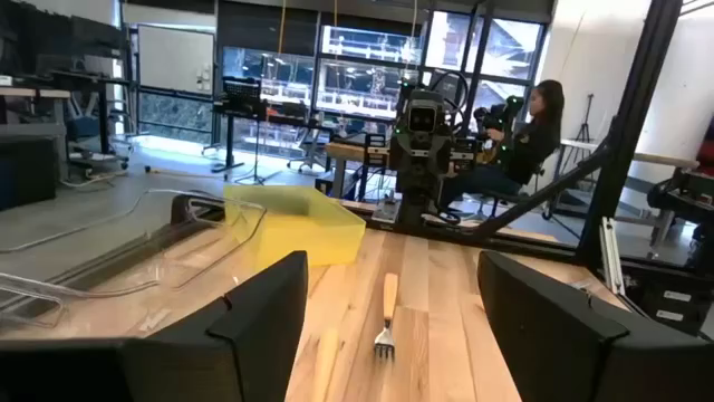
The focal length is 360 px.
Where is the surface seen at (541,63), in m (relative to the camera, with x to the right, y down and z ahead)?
(2.236, -1.747, 4.430)

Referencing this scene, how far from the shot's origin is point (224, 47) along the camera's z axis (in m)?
4.558

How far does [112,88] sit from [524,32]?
16.202 feet

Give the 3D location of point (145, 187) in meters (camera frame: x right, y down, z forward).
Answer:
(-2.096, -0.171, 3.498)

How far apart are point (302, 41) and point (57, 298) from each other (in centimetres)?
466.1

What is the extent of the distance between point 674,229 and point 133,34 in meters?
6.935

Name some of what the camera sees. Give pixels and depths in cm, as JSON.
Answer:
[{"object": "orange-handled fork", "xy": [386, 318], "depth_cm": 44.2}]

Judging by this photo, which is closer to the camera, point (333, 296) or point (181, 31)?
point (333, 296)

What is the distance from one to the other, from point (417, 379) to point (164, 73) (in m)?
5.397

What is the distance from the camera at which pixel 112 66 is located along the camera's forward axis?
3.741m

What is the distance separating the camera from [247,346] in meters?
0.064

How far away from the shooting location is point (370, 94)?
14.852 feet

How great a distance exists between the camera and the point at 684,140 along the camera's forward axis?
378.1cm

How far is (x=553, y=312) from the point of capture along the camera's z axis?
7.1 cm

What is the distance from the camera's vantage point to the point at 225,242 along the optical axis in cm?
59.9

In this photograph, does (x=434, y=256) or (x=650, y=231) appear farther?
(x=650, y=231)

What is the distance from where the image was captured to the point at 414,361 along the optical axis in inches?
14.86

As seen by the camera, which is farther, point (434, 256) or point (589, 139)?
point (589, 139)
